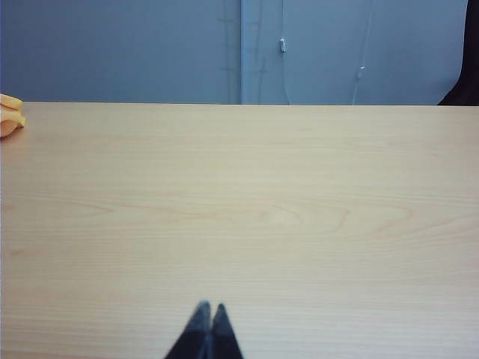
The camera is 0.231m above the work surface.
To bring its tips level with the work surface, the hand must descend 0.150m.
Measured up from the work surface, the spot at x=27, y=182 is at 0.000m.
